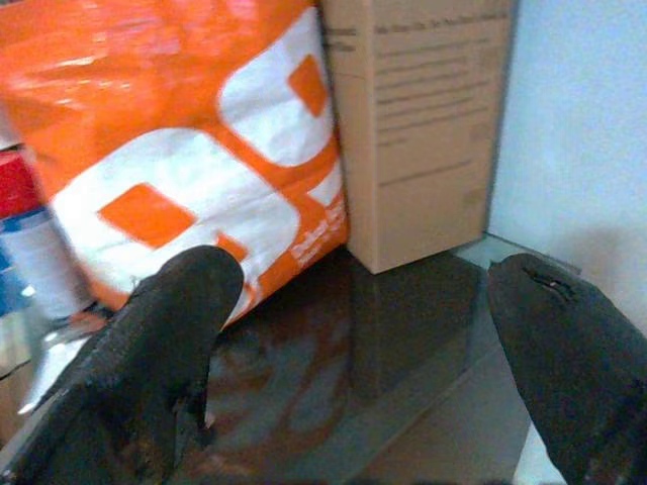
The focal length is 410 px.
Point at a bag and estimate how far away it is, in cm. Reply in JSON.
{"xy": [174, 120], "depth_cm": 34.6}
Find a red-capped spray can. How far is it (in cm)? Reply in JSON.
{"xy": [32, 239], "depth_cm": 43.0}
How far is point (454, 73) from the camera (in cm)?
42.8
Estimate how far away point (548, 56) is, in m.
0.460
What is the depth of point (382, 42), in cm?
38.3
